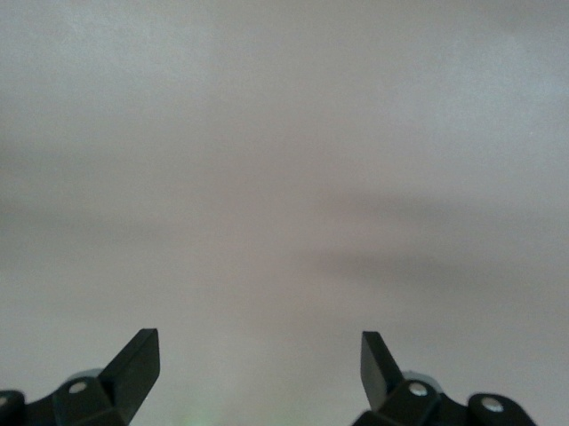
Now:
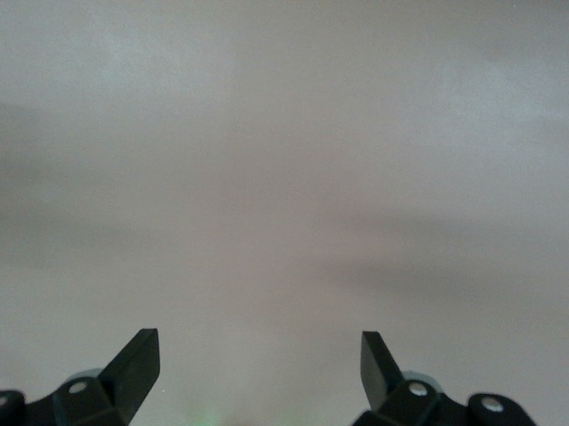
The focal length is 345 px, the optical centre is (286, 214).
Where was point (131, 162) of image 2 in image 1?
[99, 151]
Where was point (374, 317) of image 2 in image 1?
[373, 318]
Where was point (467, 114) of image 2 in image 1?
[479, 94]
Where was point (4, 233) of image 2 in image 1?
out of view
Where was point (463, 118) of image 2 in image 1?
[475, 98]
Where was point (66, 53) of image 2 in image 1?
[15, 24]
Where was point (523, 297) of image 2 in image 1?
[535, 296]
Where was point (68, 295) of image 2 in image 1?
[37, 298]
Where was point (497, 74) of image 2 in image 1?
[515, 45]
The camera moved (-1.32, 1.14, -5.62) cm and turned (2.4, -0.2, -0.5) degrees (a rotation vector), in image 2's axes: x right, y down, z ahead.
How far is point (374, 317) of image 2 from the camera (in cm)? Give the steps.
Same point in image 1: (373, 318)
Lens distortion: small
Without the rotation = (373, 318) rotated by (-2.4, 0.2, 0.5) degrees = (374, 335)
Parallax in y = 335 - 317 = 18 px
Pixels from centre = 335 - 214 = 121 px
Depth = (focal length * move down - pixels from centre * move ahead) / parallax = (345 * 1.14 - 121 * (-5.62)) / 18 = (393.3 - (-680.02)) / 18 = 1073.32 / 18 = 59.6 cm
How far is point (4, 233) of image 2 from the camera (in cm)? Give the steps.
Same point in image 1: out of view, so can't triangulate
Depth by eye: about 55.2 cm
